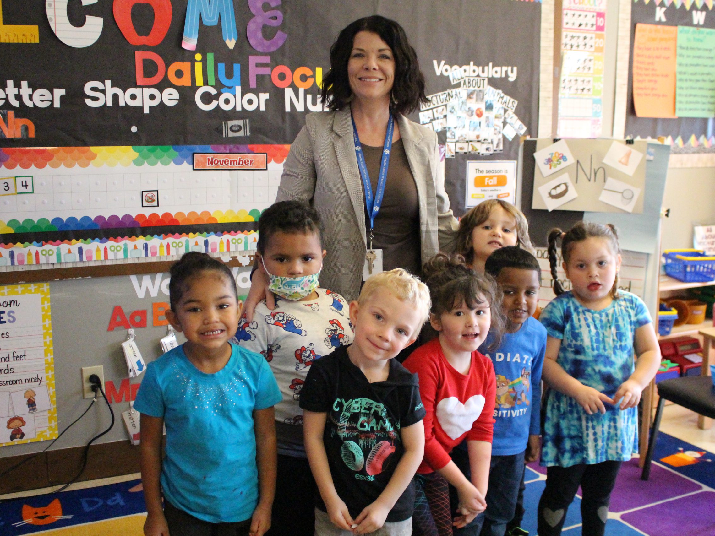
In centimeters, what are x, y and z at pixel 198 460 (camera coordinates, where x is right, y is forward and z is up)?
(-33, 134, -40)

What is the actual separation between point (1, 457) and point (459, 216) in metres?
2.34

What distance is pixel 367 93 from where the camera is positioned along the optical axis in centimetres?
174

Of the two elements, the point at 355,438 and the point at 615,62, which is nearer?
the point at 355,438

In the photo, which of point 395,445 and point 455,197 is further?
point 455,197

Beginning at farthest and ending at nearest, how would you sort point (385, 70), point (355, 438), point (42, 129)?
1. point (42, 129)
2. point (385, 70)
3. point (355, 438)

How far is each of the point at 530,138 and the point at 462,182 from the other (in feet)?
1.56

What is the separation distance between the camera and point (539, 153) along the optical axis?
2.82 meters

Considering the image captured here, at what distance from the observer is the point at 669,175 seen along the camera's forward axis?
154 inches

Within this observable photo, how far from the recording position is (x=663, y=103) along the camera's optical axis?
3.78m

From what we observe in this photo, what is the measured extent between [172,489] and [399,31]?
1310mm

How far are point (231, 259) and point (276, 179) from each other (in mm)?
416

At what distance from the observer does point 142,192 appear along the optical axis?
8.77 feet

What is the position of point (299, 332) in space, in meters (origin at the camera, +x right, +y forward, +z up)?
(-0.14, 1.48, -0.15)

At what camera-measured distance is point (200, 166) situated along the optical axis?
274 cm

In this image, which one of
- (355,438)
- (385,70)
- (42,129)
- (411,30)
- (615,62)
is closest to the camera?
(355,438)

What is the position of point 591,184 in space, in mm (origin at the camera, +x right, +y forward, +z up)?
(1016, 2726, 361)

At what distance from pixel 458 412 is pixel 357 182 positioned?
26.7 inches

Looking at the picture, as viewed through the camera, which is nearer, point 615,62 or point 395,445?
point 395,445

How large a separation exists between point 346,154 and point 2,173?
1.52 meters

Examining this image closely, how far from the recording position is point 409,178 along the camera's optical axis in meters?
1.82

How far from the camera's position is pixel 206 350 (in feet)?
4.50

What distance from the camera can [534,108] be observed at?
3357 millimetres
